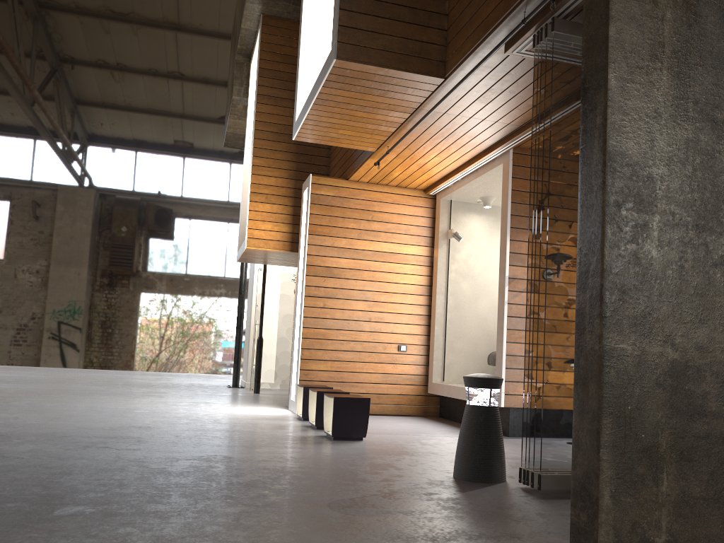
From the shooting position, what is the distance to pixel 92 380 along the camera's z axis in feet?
40.1

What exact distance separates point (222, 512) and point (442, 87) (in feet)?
12.8

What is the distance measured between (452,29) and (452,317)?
13.5 ft

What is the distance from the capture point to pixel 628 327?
6.71 ft

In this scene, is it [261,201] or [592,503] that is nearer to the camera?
[592,503]

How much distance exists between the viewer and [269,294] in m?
12.0

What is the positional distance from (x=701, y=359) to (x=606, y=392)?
1.27 ft

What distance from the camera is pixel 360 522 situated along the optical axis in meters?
2.91

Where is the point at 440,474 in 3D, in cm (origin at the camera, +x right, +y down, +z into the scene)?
(53, 116, 424)

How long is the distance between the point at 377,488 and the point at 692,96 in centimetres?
258

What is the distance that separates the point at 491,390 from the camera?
4.13m

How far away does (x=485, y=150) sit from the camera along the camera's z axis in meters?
6.82

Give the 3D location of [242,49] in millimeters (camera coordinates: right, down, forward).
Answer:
(-1998, -4228, 10438)

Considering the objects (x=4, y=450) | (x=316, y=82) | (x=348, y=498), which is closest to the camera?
(x=348, y=498)

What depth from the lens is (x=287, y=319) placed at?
12.4m

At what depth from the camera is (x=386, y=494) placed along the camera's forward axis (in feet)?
11.6

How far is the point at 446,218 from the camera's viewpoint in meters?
8.41

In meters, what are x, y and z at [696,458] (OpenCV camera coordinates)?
(1.11, 0.52, 2.08)

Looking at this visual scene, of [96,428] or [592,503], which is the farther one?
[96,428]

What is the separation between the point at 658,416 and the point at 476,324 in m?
6.40

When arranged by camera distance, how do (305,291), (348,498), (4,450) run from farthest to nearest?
1. (305,291)
2. (4,450)
3. (348,498)

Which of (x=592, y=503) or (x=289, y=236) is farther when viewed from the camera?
(x=289, y=236)

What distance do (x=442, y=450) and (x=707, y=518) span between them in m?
3.35
